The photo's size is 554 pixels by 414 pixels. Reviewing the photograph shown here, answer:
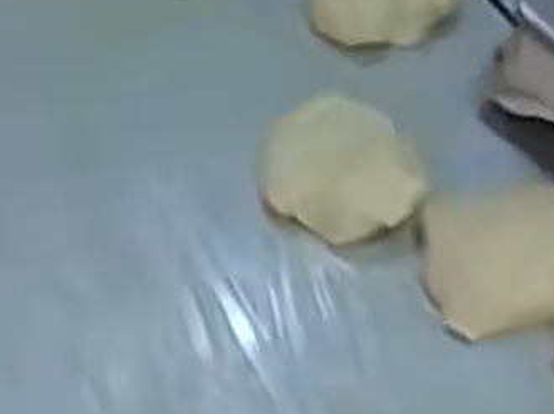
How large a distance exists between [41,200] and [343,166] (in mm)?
201

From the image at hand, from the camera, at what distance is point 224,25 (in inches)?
34.71

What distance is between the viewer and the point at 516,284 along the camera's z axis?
2.466 ft

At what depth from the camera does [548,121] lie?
80.4cm

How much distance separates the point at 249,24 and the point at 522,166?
0.220 metres

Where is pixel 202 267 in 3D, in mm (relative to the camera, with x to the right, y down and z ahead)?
(-48, 38, 778)

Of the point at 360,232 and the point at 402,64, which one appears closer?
the point at 360,232

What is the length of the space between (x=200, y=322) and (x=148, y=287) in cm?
4.3

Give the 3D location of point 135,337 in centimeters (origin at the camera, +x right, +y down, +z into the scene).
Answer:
(-8.8, 8.1, 75.3)

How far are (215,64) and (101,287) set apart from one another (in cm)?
19.0

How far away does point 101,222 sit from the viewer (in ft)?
2.620

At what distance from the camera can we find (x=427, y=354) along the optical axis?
2.427 ft

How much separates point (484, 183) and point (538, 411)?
158 millimetres

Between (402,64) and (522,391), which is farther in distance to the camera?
(402,64)

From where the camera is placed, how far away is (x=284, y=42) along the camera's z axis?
87.3 centimetres

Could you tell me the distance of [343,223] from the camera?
0.772 m

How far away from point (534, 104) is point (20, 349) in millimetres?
361

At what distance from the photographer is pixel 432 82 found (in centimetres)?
86.0

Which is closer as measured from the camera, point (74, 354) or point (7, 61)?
point (74, 354)

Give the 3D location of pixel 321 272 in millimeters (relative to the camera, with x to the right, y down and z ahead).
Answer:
(27, 41, 769)

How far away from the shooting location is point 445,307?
756 millimetres
